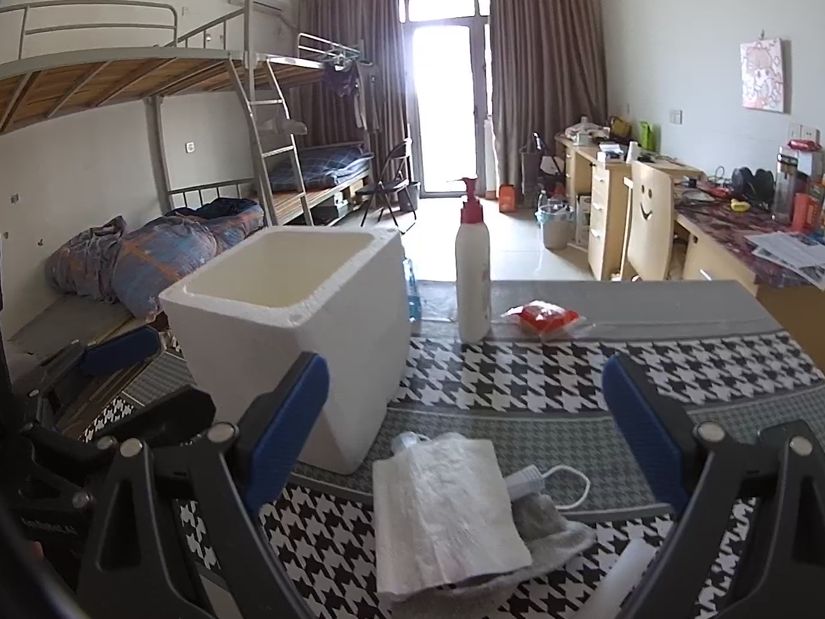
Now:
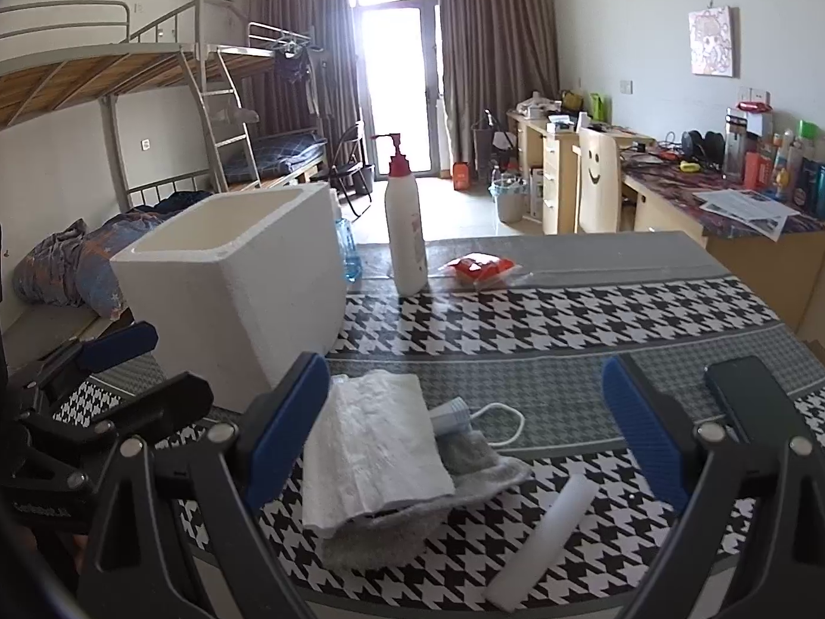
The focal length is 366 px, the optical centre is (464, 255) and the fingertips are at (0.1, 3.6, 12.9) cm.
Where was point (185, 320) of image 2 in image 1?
[246, 375]
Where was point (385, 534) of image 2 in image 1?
[464, 603]
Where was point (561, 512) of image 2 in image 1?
[620, 574]
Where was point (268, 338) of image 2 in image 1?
[341, 404]
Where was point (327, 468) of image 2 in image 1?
[402, 535]
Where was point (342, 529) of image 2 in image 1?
[417, 595]
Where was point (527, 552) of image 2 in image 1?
[587, 611]
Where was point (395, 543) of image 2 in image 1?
[472, 609]
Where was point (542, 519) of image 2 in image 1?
[603, 580]
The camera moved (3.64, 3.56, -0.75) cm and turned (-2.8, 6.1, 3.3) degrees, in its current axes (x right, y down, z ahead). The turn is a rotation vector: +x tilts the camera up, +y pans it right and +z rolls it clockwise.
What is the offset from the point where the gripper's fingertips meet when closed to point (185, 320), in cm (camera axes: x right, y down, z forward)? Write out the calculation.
Match in image 1: (246, 375)
Lens distortion: too large to triangulate
Depth by eye ≈ 21.7 cm
Right of the camera ≈ -21.5 cm
Down from the camera ≈ 5.0 cm
From the fingertips = (right, down, depth) - fingertips = (-21.5, 5.0, 21.7) - (0.1, 3.6, 12.9) = (-21.6, 1.4, 8.8) cm
Would the fingertips close on that exact spot? no
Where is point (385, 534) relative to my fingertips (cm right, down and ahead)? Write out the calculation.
Match in image 1: (464, 603)
Lens distortion: too large to triangulate
Depth by eye ≈ 14.4 cm
Right of the camera ≈ -4.1 cm
Down from the camera ≈ 14.3 cm
From the fingertips = (right, down, depth) - fingertips = (-4.1, 14.3, 14.4) - (0.1, 3.6, 12.9) = (-4.2, 10.7, 1.5) cm
Would the fingertips close on that exact spot? no
